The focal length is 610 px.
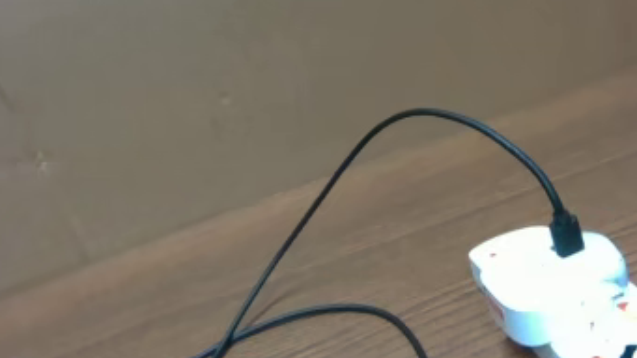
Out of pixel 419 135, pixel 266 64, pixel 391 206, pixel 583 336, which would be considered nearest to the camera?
pixel 583 336

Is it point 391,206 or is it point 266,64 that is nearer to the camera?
point 391,206

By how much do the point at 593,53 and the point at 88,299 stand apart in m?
0.58

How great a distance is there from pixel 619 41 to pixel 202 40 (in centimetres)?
44.2

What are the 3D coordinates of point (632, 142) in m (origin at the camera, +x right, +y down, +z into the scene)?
(0.266, -0.031, 0.516)

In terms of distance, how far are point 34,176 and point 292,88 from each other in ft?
0.89

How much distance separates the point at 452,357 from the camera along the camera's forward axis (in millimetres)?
357

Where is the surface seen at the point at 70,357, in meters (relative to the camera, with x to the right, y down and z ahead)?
(-0.201, 0.144, 0.483)

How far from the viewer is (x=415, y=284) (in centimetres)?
43.1

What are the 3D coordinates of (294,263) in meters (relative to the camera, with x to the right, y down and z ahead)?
(-0.021, 0.071, 0.508)

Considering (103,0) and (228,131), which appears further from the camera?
(228,131)

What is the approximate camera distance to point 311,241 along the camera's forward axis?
53.2 centimetres

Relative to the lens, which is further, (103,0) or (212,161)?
(212,161)

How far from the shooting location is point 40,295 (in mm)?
602

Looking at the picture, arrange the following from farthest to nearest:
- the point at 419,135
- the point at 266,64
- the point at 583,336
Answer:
the point at 419,135
the point at 266,64
the point at 583,336

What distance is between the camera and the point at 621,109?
1.891ft

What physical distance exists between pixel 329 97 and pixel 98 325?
30.8 centimetres

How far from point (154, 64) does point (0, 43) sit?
13.8cm

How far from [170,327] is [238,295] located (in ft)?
0.19

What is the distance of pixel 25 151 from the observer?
589 millimetres

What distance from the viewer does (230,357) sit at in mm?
422

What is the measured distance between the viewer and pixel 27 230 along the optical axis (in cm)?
61.5

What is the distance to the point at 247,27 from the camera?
583mm
